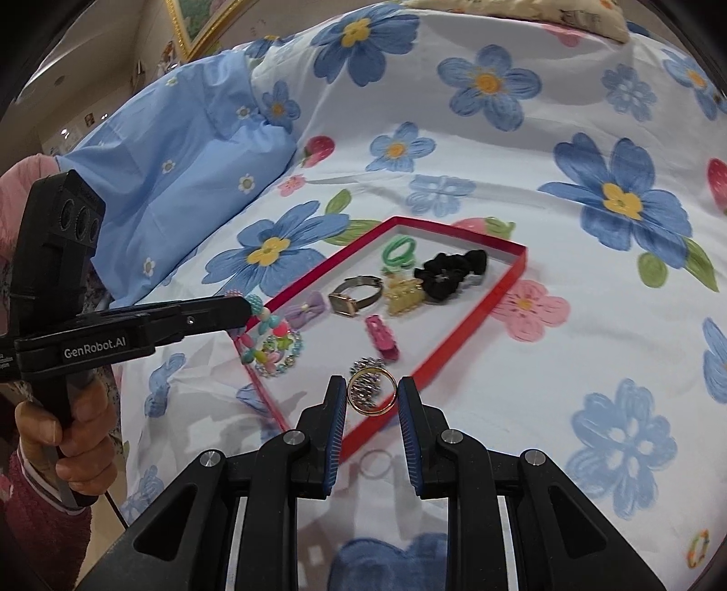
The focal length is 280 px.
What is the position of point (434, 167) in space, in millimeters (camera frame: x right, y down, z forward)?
(117, -259, 445)

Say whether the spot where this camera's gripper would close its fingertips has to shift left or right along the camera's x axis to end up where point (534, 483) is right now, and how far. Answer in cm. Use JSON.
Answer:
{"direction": "right", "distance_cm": 4.3}

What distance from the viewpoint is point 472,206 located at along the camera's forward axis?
37.6cm

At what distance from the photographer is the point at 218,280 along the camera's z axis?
445 mm

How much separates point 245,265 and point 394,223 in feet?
0.865

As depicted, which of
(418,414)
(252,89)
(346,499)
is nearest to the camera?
(418,414)

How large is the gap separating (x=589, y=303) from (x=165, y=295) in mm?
690

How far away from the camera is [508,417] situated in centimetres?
17.7

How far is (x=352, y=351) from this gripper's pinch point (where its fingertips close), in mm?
140

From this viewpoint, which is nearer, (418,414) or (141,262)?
(418,414)

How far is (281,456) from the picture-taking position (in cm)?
7.0

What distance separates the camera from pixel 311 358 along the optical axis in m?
0.277

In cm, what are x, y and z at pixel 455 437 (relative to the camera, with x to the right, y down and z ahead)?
(2.7, 3.9, 7.8)

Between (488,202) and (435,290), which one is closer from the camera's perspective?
(435,290)

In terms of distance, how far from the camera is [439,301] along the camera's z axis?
28.1 centimetres

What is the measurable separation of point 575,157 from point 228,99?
0.917m

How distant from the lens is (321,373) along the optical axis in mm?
260

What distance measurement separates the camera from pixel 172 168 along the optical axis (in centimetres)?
58.8

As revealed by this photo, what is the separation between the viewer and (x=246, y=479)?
0.210ft

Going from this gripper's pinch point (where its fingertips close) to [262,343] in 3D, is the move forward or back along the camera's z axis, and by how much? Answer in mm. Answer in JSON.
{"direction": "forward", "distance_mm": 51}

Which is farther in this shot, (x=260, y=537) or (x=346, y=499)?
(x=346, y=499)

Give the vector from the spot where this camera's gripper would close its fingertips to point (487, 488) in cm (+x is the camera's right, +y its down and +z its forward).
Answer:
(2.9, 0.8, -7.3)

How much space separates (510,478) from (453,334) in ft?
0.505

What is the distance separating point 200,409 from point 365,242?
0.980 feet

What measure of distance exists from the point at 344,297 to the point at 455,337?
13.0cm

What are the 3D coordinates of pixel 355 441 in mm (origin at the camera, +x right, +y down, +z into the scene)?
(-10, 90, 181)

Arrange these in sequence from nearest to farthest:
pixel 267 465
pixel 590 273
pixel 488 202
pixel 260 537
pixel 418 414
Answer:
pixel 260 537
pixel 267 465
pixel 418 414
pixel 590 273
pixel 488 202
